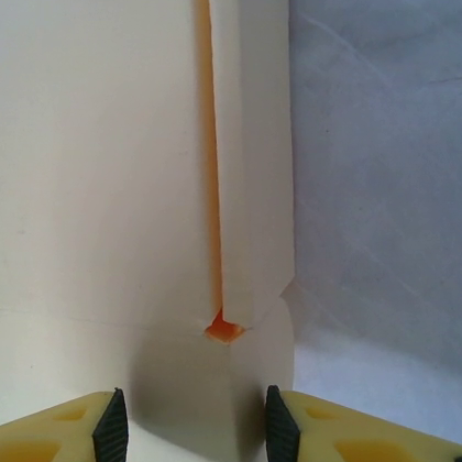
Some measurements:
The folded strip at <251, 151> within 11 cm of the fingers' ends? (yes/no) Yes.
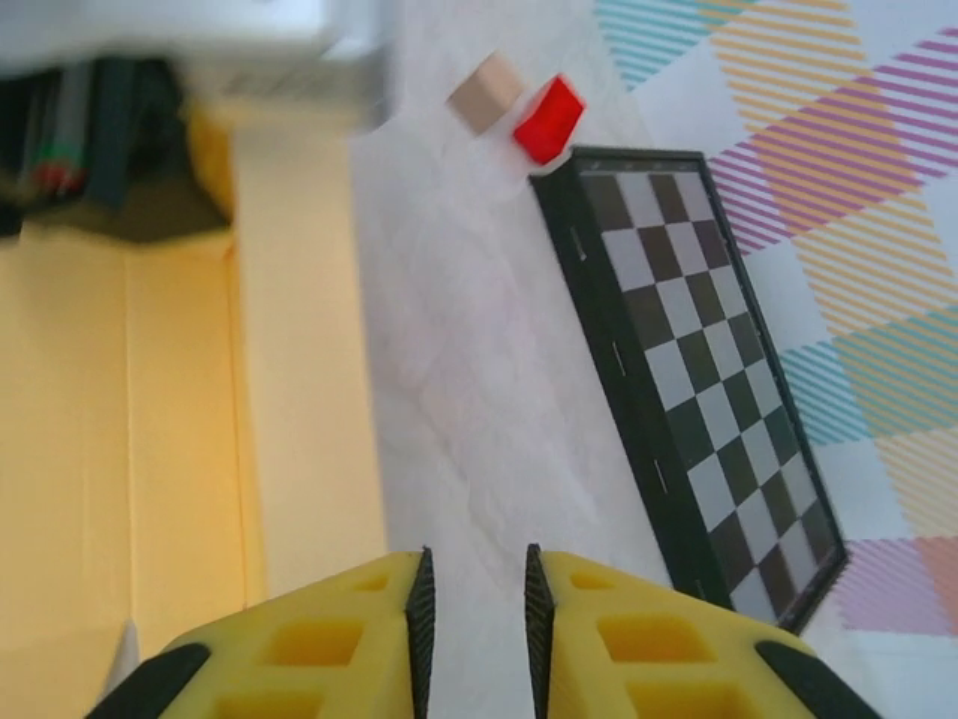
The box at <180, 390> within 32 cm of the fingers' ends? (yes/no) Yes.
